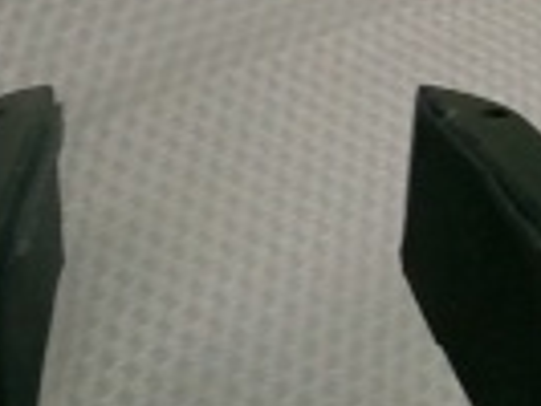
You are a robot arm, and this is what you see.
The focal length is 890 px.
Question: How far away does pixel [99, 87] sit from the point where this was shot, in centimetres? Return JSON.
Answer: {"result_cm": 14.3}

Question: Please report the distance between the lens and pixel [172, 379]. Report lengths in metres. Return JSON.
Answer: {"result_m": 0.127}

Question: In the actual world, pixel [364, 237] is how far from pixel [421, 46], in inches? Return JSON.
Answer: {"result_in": 1.8}

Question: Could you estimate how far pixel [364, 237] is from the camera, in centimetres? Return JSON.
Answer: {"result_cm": 15.4}

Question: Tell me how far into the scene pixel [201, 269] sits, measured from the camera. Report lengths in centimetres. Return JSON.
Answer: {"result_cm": 13.8}

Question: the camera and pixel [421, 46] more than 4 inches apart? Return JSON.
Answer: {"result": true}

